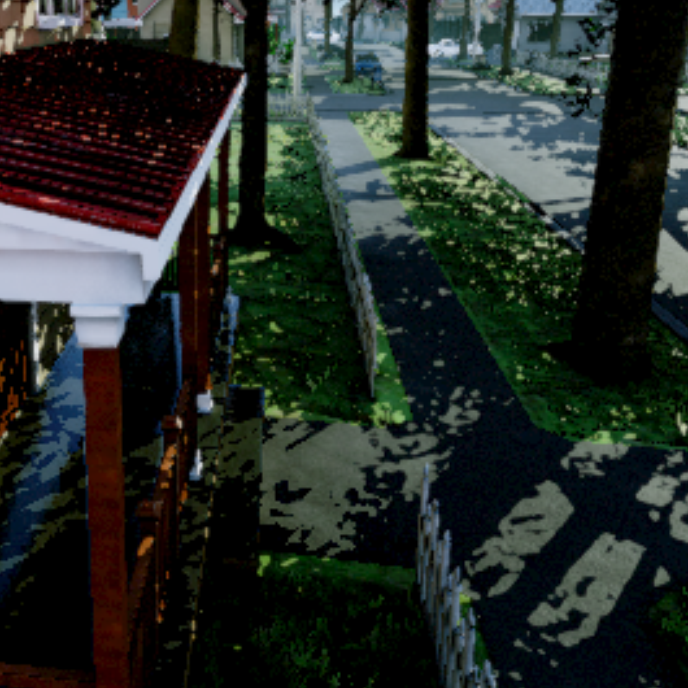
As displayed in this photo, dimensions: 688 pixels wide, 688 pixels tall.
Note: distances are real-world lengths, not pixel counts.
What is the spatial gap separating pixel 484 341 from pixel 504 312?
1.31 metres

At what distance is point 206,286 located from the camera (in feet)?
25.8

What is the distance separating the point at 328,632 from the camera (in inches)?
247

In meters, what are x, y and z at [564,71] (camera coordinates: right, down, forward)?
(12.81, -16.68, 52.08)

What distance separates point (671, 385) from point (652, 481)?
257 cm

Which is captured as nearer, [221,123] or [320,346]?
[221,123]

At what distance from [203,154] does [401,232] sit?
12.3 meters

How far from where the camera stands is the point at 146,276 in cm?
309

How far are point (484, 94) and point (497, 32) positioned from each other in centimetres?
3553

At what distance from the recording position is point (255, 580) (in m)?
6.71

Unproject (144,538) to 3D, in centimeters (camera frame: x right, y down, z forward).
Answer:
(-118, 111, 489)

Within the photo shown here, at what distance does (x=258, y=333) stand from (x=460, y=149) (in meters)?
17.8

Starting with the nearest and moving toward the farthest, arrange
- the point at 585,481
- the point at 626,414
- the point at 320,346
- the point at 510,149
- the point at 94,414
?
the point at 94,414 → the point at 585,481 → the point at 626,414 → the point at 320,346 → the point at 510,149

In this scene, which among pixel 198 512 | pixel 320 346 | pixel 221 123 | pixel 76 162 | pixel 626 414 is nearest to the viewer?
pixel 76 162

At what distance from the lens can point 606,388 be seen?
35.9 ft

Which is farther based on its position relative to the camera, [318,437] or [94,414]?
[318,437]

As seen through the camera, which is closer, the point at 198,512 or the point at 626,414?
the point at 198,512

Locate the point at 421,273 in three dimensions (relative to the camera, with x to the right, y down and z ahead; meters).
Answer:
(1.19, -1.26, 14.54)

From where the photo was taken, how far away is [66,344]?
957 centimetres

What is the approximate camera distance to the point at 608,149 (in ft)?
32.9

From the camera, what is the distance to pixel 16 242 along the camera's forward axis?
3.01m

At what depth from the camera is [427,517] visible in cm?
646

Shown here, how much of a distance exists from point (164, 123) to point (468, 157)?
70.5ft
